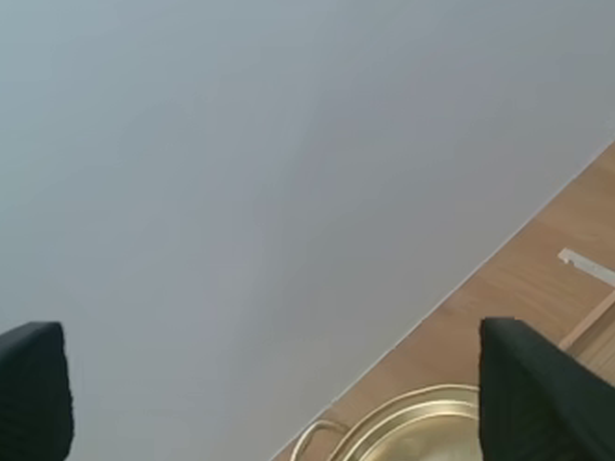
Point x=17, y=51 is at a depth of 45.8 centimeters.
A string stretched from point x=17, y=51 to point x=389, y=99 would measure 27.9 centimeters.
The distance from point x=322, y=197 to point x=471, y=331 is 17.9 centimeters.
